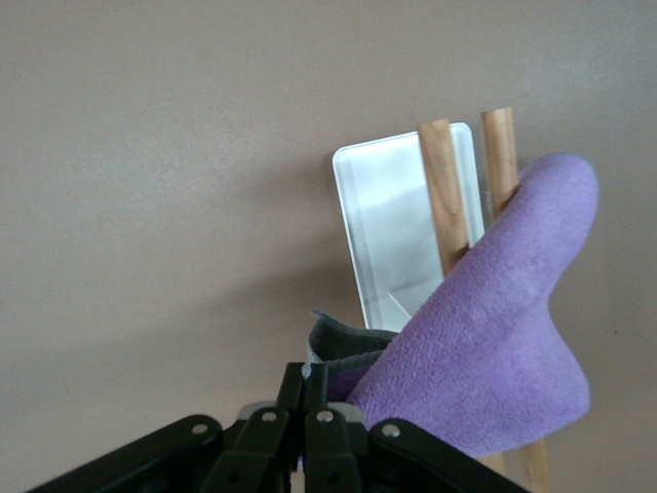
(1) The rack at (385, 220) — depth?
Solution: around 30.7 centimeters
(2) The towel at (493, 350) — depth?
Solution: around 17.6 centimeters
(3) The spot at (393, 186) — depth?
Solution: around 30.2 centimeters
(4) The spot at (391, 415) — depth?
Solution: around 16.0 centimeters
(5) The spot at (183, 138) — depth?
Solution: around 28.9 centimeters
(6) The spot at (127, 95) — depth?
Solution: around 28.0 centimeters
(7) From where the camera stands, is the spot at (516, 298) or the spot at (574, 168) closer?
Solution: the spot at (516, 298)
(8) Distance of the spot at (163, 299) from camera < 60 centimeters?
Solution: yep
